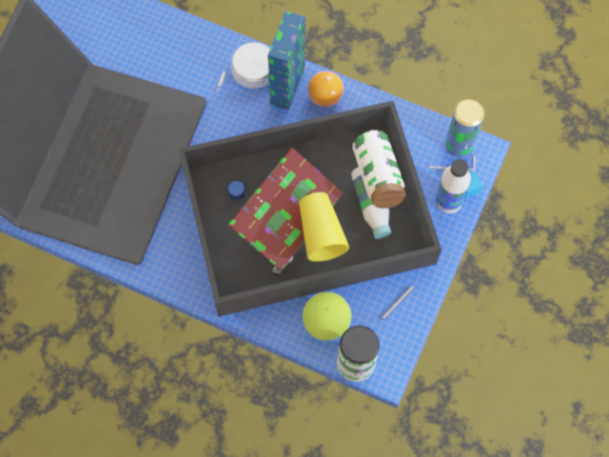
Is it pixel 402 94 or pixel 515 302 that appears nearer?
pixel 515 302

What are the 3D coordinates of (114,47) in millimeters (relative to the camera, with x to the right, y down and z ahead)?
(-367, -351, 2126)

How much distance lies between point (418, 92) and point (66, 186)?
4.151ft

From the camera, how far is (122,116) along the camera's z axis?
205.6 centimetres

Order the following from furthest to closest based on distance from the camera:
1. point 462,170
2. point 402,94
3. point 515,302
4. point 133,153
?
point 402,94 → point 515,302 → point 133,153 → point 462,170

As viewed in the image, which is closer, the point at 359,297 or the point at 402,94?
the point at 359,297

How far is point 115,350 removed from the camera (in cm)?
270.9

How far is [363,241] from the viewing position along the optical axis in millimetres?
1977

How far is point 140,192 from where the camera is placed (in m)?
1.999

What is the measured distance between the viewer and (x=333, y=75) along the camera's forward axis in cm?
204.2

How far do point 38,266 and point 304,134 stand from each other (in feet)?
3.476

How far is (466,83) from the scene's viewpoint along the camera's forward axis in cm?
299.7

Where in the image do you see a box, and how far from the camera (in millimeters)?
[286, 60], 1908 millimeters

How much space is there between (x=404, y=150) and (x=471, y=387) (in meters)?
0.918

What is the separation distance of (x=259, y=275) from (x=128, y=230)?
0.248 meters

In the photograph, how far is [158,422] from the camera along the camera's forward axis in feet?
8.674

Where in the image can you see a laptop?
[85,142]

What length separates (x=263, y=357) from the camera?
106.52 inches

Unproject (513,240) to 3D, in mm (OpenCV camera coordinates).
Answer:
(537, 31, 2826)
